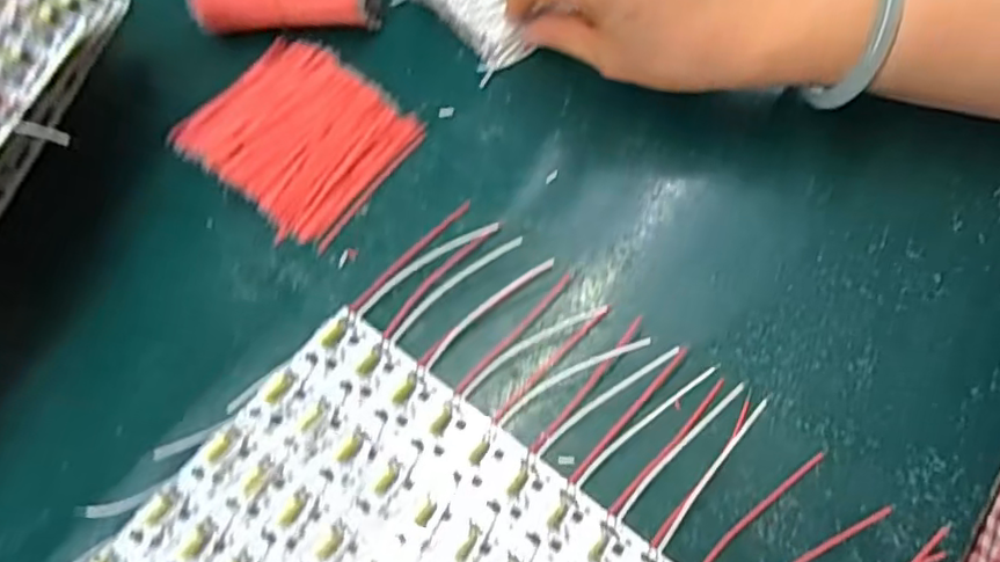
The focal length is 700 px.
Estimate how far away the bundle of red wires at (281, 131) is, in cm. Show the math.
Edge pixels: (226, 87), (365, 203)
Physical size ≈ 9.3 cm
Size in the image = sqrt((365 - 226)^2 + (203 - 87)^2) = 181 px
Depth = focal length * physical size / size in the image = 700 * 9.3 / 181 = 36.0 cm
